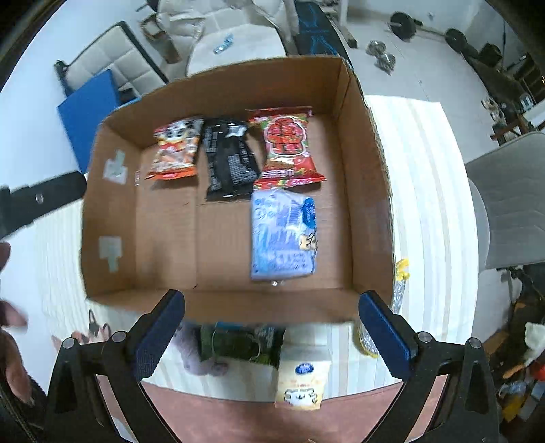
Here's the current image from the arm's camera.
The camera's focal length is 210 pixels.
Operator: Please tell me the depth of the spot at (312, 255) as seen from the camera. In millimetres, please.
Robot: 226 mm.
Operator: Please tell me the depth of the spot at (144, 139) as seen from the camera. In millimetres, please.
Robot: 274 mm.
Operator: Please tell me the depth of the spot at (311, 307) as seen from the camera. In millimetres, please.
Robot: 181 mm.
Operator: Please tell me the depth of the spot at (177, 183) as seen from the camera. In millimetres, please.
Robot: 287 mm.
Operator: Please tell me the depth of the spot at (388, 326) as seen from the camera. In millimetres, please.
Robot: 69 mm.
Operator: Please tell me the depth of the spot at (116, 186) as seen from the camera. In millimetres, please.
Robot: 250 mm.
